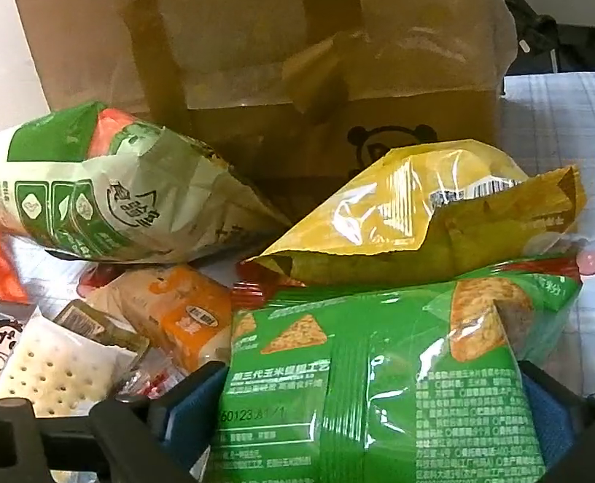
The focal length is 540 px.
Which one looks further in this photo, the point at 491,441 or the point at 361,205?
the point at 361,205

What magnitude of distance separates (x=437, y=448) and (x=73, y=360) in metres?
0.167

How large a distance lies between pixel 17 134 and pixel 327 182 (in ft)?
0.542

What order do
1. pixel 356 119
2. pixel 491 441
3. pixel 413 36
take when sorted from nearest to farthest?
pixel 491 441 → pixel 413 36 → pixel 356 119

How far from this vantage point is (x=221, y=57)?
0.272m

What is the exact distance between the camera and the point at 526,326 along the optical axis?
129 millimetres

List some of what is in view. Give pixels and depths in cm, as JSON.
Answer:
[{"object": "white-and-green bag", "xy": [93, 191], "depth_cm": 20.5}, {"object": "green corn-chip bag", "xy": [377, 395], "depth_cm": 11.2}, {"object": "yellow bag", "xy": [427, 212], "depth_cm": 18.8}, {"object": "orange pack", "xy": [184, 315], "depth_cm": 23.7}, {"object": "taped cardboard box", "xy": [267, 23], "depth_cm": 25.1}, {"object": "cracker pack", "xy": [59, 372], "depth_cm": 20.9}]

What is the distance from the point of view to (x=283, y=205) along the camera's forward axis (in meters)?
0.315

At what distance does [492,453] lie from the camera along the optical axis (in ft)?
0.317

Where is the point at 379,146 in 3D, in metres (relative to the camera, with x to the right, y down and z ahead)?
(0.041, -0.049, 0.273)

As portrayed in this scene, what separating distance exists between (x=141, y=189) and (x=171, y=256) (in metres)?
0.062

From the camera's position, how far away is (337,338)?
0.418 ft

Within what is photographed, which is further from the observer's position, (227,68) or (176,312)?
(227,68)

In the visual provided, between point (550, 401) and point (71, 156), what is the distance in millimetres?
195

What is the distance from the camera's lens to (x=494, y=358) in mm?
110

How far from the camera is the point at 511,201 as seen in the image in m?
0.172

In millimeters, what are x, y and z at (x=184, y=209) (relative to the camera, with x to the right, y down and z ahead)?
(-46, -13, 220)

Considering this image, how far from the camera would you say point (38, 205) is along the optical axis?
220 millimetres
